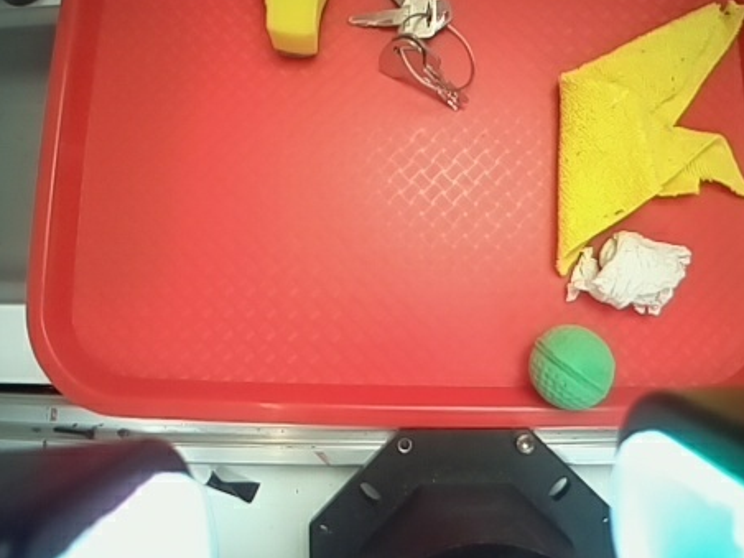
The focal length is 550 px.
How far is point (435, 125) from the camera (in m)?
0.29
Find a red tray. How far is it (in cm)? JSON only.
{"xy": [247, 262], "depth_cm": 28.7}
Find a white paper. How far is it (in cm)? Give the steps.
Location: (631, 272)
Opposite edges: (578, 262), (680, 281)
Size in pixels = √((680 − 578)² + (281 − 262)²) = 104 px
Physical size ≈ 5.0 cm
Depth = focal length × physical size ÷ size in pixels = 550 × 5.0 ÷ 104 = 26.4 cm
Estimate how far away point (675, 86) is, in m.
0.28
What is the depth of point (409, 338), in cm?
28.3
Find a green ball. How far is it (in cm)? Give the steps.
Location: (571, 366)
Opposite edges: (531, 362), (614, 373)
Size in pixels = √((614 − 531)² + (373 − 362)²) = 84 px
Physical size ≈ 3.8 cm
Depth = focal length × physical size ÷ size in pixels = 550 × 3.8 ÷ 84 = 24.9 cm
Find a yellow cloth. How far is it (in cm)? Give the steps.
Location: (634, 130)
Opposite edges: (618, 47), (679, 197)
Size in pixels = √((679 − 618)² + (197 − 47)²) = 162 px
Physical size ≈ 8.5 cm
Depth = focal length × physical size ÷ size in pixels = 550 × 8.5 ÷ 162 = 28.9 cm
